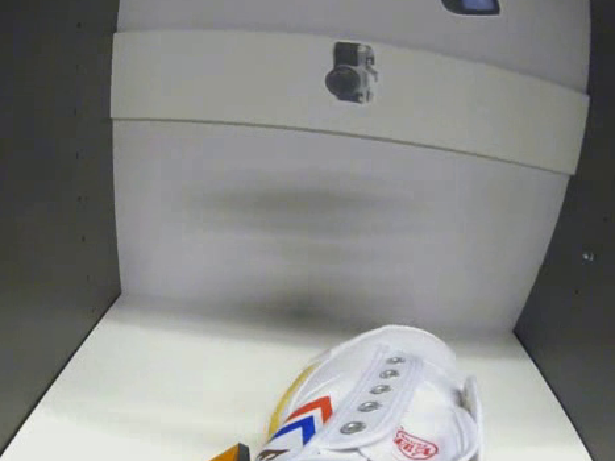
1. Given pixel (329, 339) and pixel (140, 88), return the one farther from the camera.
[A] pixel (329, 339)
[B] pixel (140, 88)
[A] pixel (329, 339)
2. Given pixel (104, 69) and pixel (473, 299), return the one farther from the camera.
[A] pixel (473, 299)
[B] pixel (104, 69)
[A] pixel (473, 299)
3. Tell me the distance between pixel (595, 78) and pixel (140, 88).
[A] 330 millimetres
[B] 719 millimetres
[A] 330 millimetres
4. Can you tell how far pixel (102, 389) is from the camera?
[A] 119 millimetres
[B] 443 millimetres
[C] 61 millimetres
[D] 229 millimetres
[D] 229 millimetres
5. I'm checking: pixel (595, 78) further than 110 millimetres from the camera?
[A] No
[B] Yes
[B] Yes
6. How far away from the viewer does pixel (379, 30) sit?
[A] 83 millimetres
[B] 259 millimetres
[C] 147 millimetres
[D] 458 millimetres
[B] 259 millimetres
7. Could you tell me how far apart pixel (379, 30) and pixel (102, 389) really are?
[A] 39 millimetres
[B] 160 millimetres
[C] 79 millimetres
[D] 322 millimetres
[D] 322 millimetres
